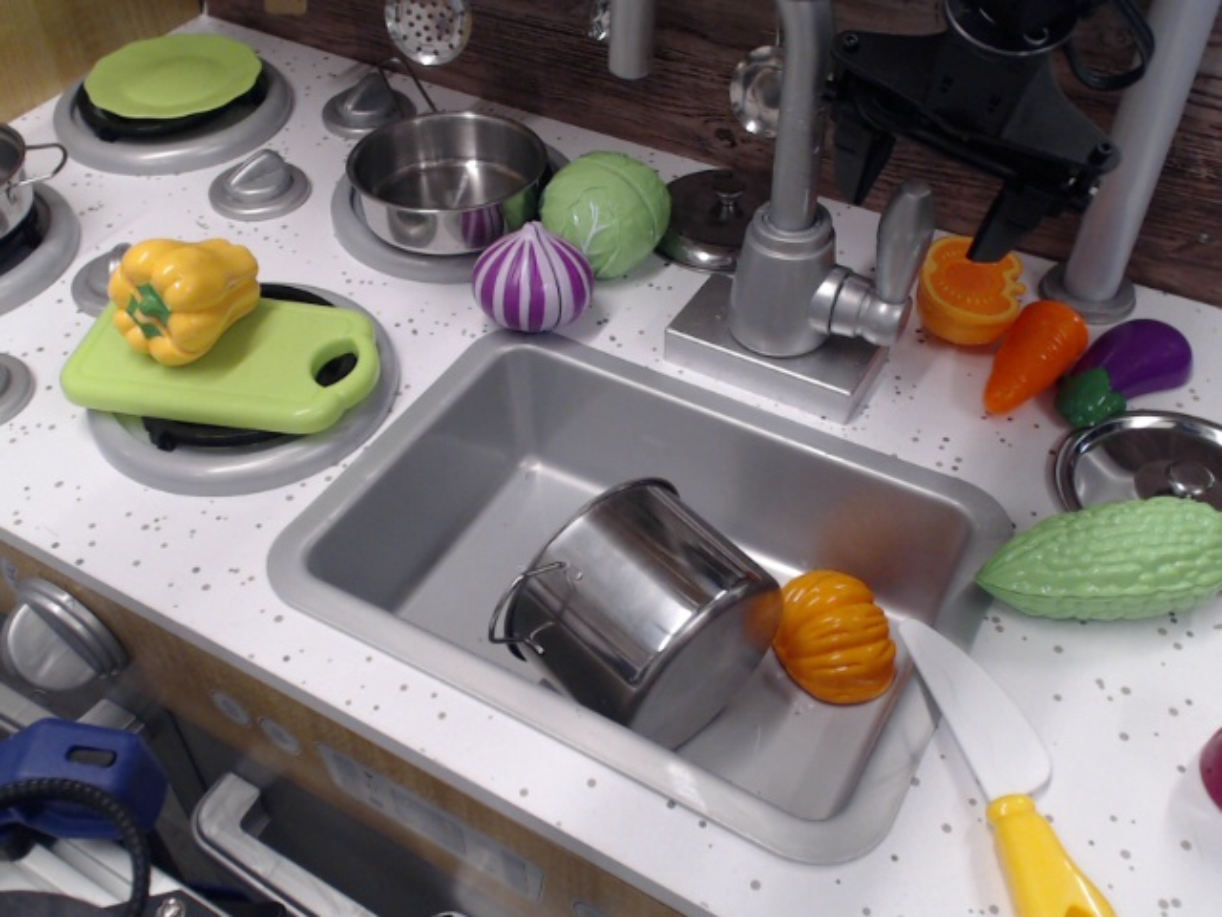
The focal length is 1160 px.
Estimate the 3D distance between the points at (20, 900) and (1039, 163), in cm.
37.1
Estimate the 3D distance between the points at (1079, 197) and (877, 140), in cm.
8.4
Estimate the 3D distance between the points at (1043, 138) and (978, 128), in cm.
2.2
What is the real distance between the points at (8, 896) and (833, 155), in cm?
35.5
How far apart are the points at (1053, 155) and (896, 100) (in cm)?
6.0
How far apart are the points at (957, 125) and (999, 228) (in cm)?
5.0
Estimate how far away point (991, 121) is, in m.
0.39
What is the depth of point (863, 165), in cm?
45.2
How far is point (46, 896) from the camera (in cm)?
25.9
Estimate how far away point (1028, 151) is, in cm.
40.9
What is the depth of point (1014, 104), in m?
0.40
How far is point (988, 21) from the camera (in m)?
0.35
